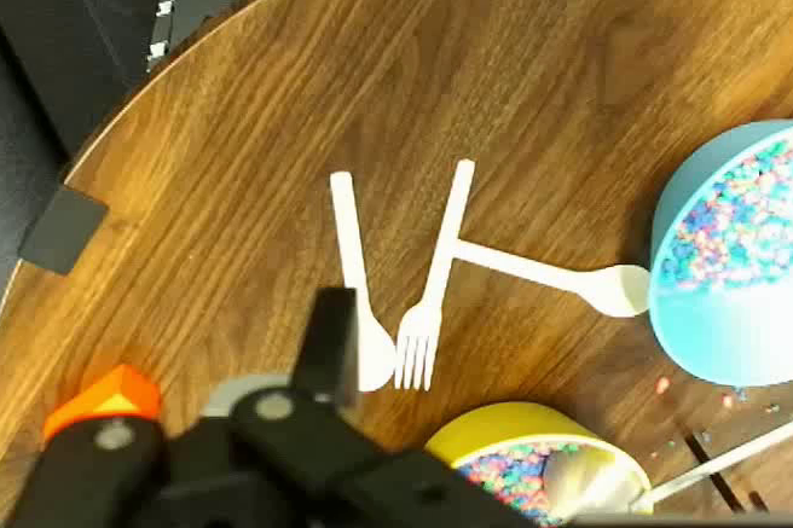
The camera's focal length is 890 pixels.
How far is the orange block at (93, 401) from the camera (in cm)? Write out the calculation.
Physical size ≈ 5.9 cm
Endpoints: (58, 409), (156, 387)
Size in the image = √((156 - 58)² + (409 - 387)²) = 100 px
Distance = focal length × physical size / size in the image = 890 × 5.9 / 100 = 52.5 cm
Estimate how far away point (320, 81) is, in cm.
45.1
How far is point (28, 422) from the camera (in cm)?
52.5
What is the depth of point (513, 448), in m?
0.57
